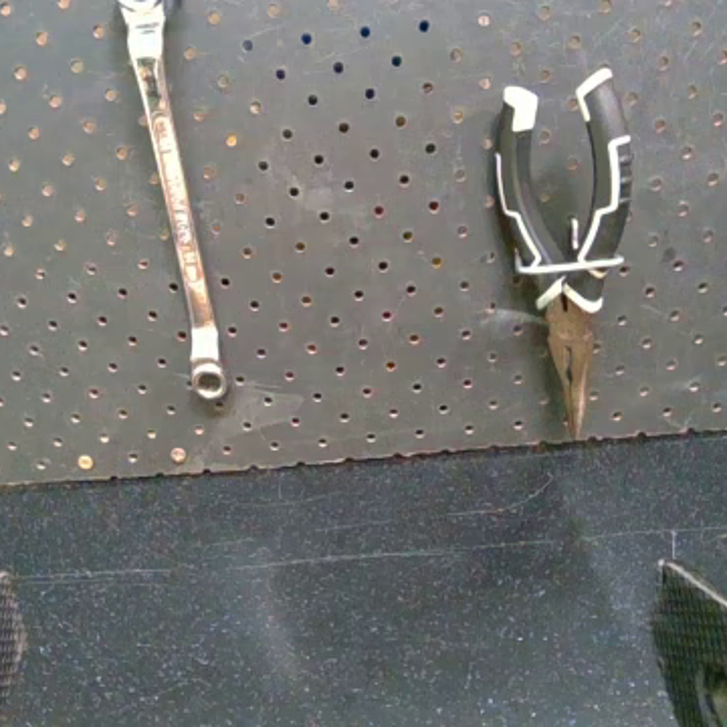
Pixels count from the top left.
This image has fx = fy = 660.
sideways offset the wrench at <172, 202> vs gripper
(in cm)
8.2 centimetres to the left, more or less.
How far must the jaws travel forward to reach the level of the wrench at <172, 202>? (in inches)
Around 8.9 inches forward.
